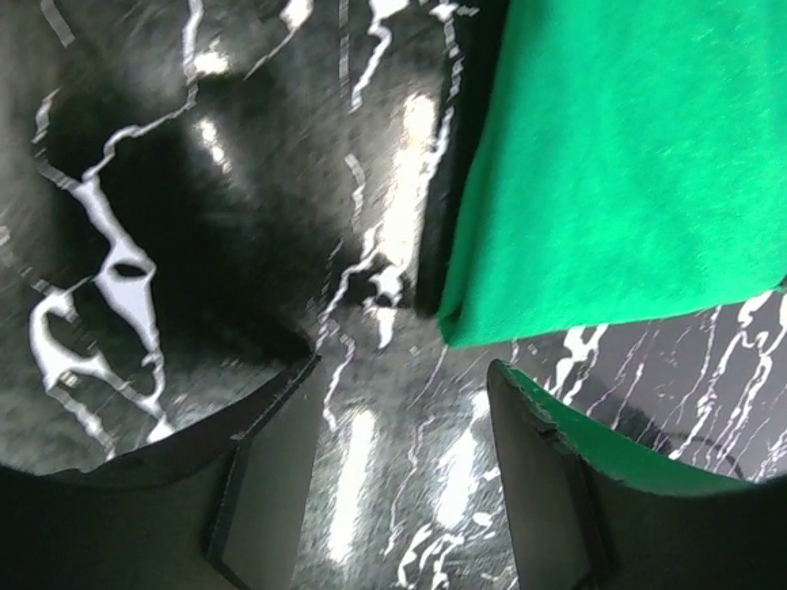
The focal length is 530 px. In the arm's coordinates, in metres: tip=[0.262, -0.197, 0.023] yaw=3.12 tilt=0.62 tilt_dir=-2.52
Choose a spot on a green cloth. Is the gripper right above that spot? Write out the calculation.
Green cloth: pixel (657, 167)
Spot straight below the gripper: (379, 349)
Offset right in the image: about 0.085 m
Offset up in the image: about 0.050 m
Image right, in the arm's axes = (cos(yaw), sin(yaw)) = (cos(3.12), sin(3.12)) = (-1.000, 0.022)
Image up, in the arm's axes = (-sin(yaw), cos(yaw)) = (-0.022, -1.000)
Move = offset right * image right + offset up * image up = 0.085 * (-1.000, 0.022) + 0.050 * (-0.022, -1.000) = (-0.086, -0.048) m
New position = tip + move = (0.262, -0.197) + (-0.086, -0.048) = (0.176, -0.245) m
Distance to move = sqrt((-0.086)^2 + (-0.048)^2) = 0.098 m
Lined up (within 0.02 m)? 0.098 >= 0.02, so no
